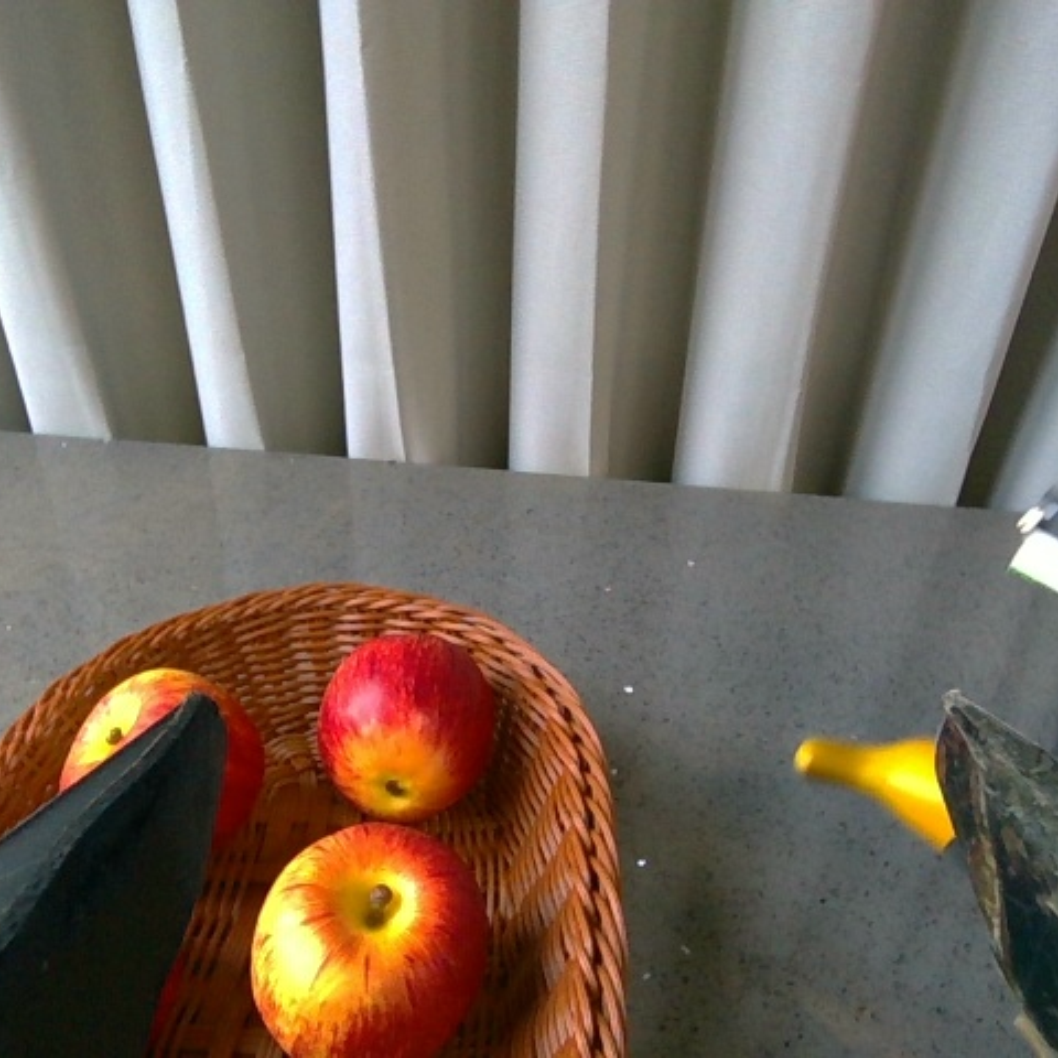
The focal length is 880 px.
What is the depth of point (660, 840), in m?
0.39
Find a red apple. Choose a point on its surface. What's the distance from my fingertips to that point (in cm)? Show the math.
Where the fingertips would meet: at (568, 726), depth ≈ 10.2 cm
Red apple: at (369, 953), depth ≈ 24.7 cm
Forward = object depth - fingertip depth = 24.7 - 10.2 = 14.5 cm
Right of the fingertips ≈ -4.4 cm
Down from the fingertips ≈ 9.5 cm
Distance = √(forward² + right² + down²) = √(14.5² + (-4.4)² + 9.5²) = 17.9 cm
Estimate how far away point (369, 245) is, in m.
0.58
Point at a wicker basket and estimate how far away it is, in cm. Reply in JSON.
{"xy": [534, 836], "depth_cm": 33.7}
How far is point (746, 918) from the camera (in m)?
0.35
